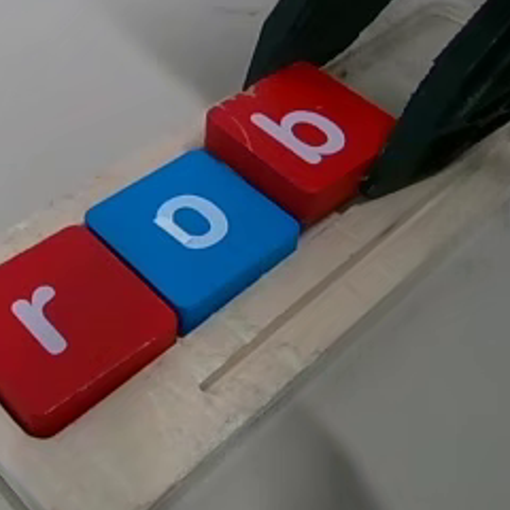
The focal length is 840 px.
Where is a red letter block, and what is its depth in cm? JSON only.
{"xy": [296, 134], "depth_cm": 17.2}
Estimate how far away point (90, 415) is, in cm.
13.7
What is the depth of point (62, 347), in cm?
14.2
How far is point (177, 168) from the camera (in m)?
0.17
